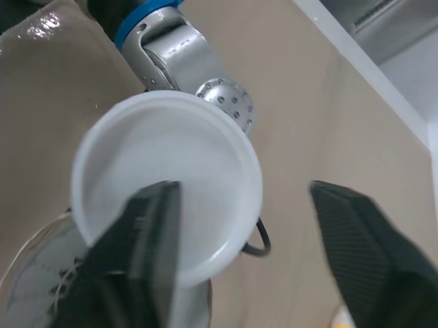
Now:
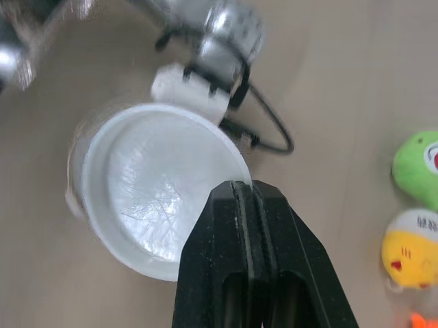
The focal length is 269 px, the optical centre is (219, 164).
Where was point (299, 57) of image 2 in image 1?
[267, 135]
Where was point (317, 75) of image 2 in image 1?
[281, 155]
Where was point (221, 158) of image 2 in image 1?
moved
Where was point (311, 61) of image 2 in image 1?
[277, 141]
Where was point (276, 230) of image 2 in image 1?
on the gripper
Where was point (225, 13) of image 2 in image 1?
[220, 90]
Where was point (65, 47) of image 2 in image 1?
[11, 73]
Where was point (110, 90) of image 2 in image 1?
[61, 136]
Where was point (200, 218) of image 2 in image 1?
on the gripper
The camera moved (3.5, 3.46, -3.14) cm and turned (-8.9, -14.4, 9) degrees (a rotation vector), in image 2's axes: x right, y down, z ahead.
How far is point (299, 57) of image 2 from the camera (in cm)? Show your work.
Match in image 1: (267, 135)
Lens distortion: small
With the camera's turn undone = (267, 135) rotated by (8.9, 14.4, -9) degrees = (335, 74)
Disparity in x = 335 - 299 = 36 px
Pixels from centre = 335 - 219 = 116 px
Depth = (focal length × move right - pixels from centre × move ahead) / disparity = (269 × 3.5 - 116 × (-3.14)) / 36 = (941.5 - (-364.24)) / 36 = 1305.74 / 36 = 36.3 cm
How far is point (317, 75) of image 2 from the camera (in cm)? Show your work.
Match in image 1: (281, 155)
Lens distortion: small
With the camera's turn undone = (281, 155) rotated by (8.9, 14.4, -9) degrees = (354, 93)
Disparity in x = 354 - 317 = 37 px
Pixels from centre = 354 - 219 = 135 px
Depth = (focal length × move right - pixels from centre × move ahead) / disparity = (269 × 3.5 - 135 × (-3.14)) / 37 = (941.5 - (-423.9)) / 37 = 1365.4 / 37 = 36.9 cm
